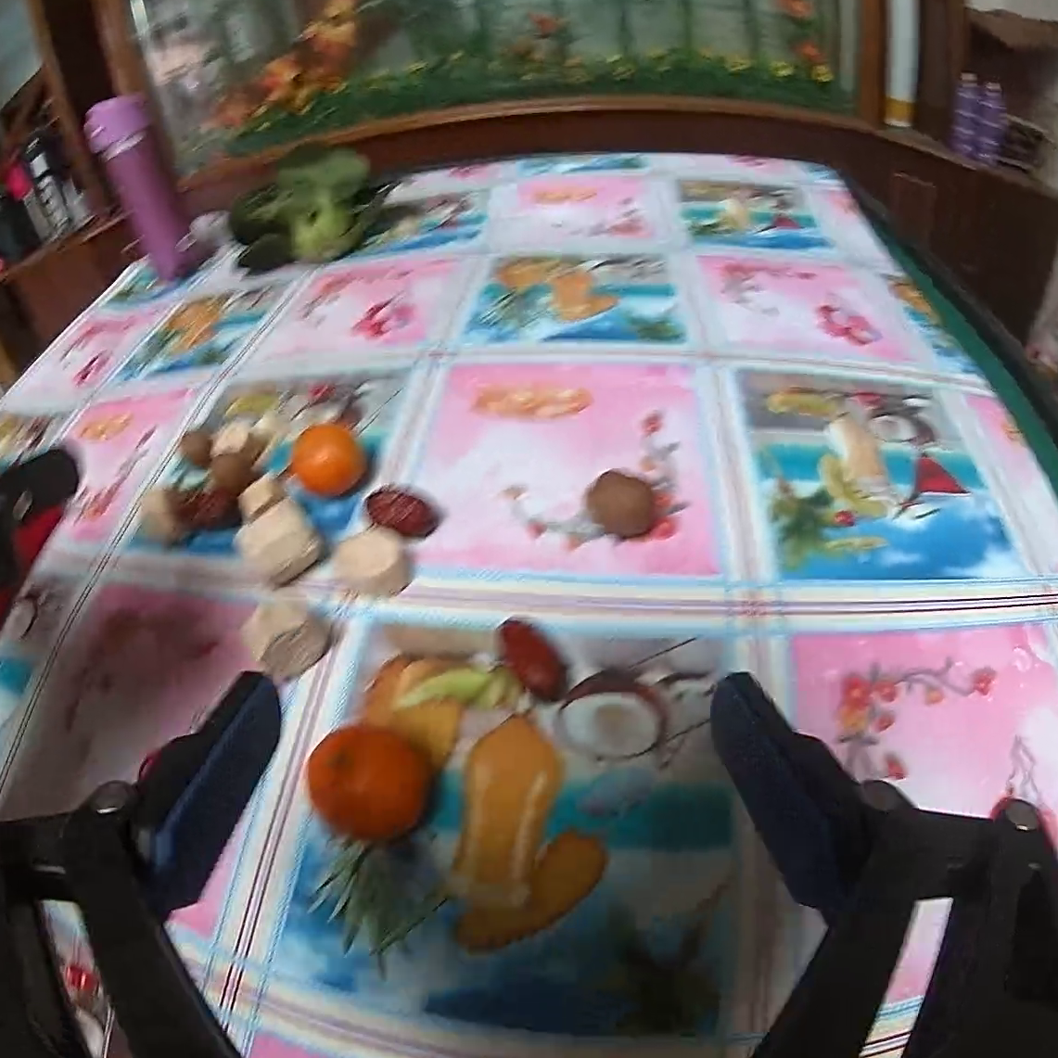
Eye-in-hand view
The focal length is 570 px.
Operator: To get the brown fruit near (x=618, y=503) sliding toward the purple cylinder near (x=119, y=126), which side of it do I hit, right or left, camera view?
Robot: Right
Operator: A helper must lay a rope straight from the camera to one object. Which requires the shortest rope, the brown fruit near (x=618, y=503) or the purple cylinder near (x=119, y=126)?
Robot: The brown fruit
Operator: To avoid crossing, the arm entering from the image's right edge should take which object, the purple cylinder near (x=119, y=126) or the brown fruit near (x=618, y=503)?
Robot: The brown fruit
